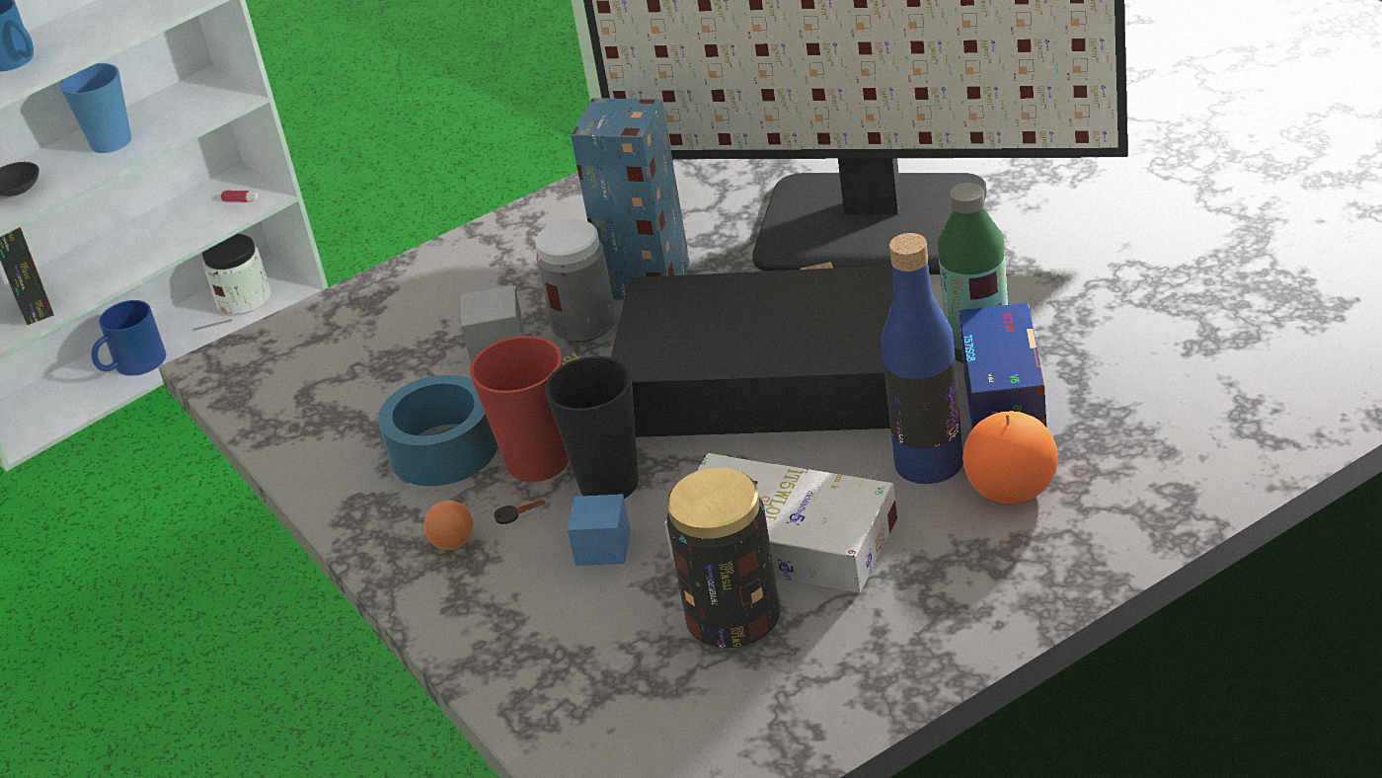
1. Given the surface at (x=735, y=602) and the surface at (x=713, y=99), return the one closer to the camera.
That's the surface at (x=735, y=602).
2. Of the ball located at (x=448, y=525) and the surface at (x=547, y=190), is the latter farther from the camera?
yes
3. Depth reading at the surface at (x=800, y=292)?
Approximately 2.07 m.
